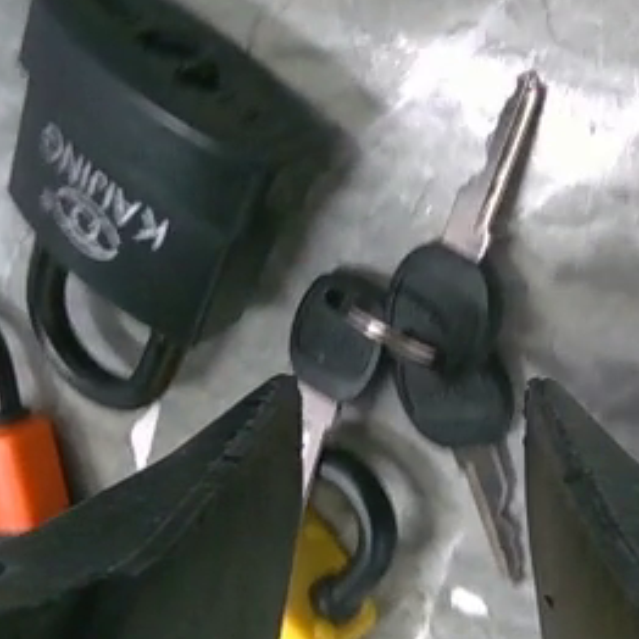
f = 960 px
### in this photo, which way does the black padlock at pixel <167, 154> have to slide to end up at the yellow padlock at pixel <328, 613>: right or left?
right

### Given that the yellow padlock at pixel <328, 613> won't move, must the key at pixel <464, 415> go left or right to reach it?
left

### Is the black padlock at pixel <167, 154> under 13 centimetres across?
yep

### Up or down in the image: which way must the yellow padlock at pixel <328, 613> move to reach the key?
up

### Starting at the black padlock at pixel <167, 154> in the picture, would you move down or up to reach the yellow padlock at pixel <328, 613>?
down

